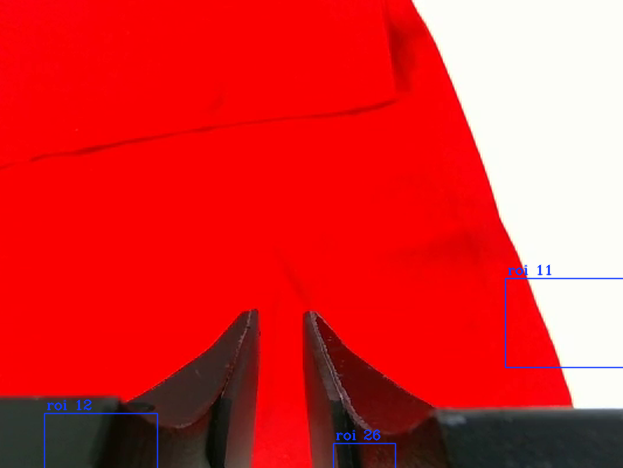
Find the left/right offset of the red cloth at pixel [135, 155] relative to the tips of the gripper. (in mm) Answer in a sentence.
The lateral offset of the red cloth at pixel [135, 155] from the gripper fingertips is 72 millimeters to the left.

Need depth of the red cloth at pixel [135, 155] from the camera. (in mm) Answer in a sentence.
The camera sees the red cloth at pixel [135, 155] at a depth of 224 millimeters.

